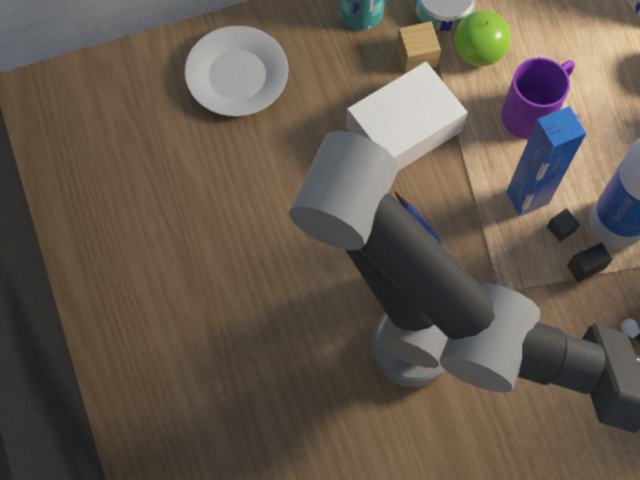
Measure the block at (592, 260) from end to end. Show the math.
True span ≈ 5.1 cm
Opposite edges: (571, 271), (607, 253)
Apparent span = √((607 - 571)² + (271 - 253)²) = 40 px
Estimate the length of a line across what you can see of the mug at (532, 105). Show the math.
True span ≈ 11.5 cm
Opposite edges: (521, 138), (549, 59)
Apparent span = √((549 - 521)² + (138 - 59)²) = 84 px
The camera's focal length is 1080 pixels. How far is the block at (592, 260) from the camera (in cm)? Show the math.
Depth = focal length × true span / apparent span = 1080 × 5.1 / 40 = 137.7 cm
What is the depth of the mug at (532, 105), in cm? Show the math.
Depth = focal length × true span / apparent span = 1080 × 11.5 / 84 = 147.9 cm
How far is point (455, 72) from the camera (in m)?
1.54
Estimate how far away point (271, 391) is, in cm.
137.0
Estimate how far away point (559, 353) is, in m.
1.09
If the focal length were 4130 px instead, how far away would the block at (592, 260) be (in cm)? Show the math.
Depth = focal length × true span / apparent span = 4130 × 5.1 / 40 = 526.6 cm
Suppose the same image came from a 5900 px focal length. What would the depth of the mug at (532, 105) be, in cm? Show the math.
Depth = focal length × true span / apparent span = 5900 × 11.5 / 84 = 807.7 cm
